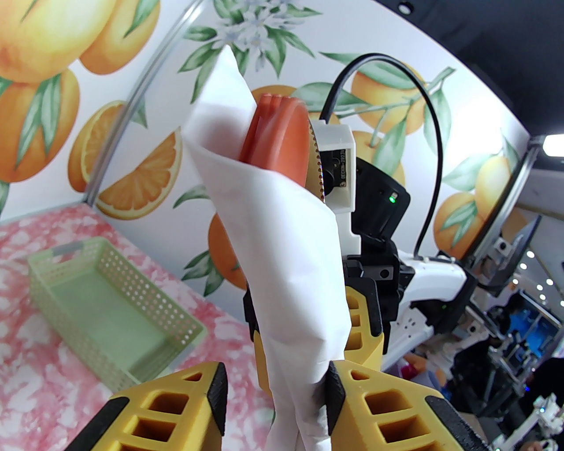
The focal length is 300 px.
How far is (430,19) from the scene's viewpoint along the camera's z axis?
2.316 metres

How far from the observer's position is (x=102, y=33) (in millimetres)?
436

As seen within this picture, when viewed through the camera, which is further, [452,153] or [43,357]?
[452,153]

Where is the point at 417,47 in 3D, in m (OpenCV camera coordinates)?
(0.377, -0.469, 0.597)

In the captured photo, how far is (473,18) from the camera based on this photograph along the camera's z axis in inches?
71.41

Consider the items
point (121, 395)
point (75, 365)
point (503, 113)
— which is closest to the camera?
point (121, 395)

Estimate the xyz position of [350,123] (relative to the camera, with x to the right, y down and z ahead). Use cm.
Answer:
(18.3, -24.6, 66.9)

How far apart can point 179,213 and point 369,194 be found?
2.074 feet

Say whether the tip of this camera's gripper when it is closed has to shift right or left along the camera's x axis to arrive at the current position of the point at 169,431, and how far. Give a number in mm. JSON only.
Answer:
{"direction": "left", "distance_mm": 21}

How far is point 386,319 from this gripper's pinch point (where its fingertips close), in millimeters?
116

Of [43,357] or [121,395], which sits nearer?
[121,395]

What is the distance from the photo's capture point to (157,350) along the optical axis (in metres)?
0.485

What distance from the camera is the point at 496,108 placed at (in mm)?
592

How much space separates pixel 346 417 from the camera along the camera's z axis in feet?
0.203

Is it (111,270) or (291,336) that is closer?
(291,336)

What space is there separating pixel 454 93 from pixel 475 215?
33.5cm

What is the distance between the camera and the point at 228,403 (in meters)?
0.473

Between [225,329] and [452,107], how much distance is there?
2.644 feet

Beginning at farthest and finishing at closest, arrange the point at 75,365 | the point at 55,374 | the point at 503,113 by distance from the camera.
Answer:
the point at 503,113 > the point at 75,365 > the point at 55,374

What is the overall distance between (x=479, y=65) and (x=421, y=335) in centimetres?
350.4

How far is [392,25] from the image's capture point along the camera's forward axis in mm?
593

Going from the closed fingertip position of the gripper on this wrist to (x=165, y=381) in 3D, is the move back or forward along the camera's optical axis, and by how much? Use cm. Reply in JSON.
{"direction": "back", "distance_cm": 2.1}

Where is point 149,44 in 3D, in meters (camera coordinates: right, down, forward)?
(-0.325, -0.473, 0.605)

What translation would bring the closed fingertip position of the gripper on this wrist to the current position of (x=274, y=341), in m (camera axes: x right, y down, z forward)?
(0.005, -0.012, -0.008)

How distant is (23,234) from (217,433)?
658 millimetres

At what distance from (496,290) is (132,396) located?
69.5cm

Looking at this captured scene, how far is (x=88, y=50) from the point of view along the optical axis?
0.438 m
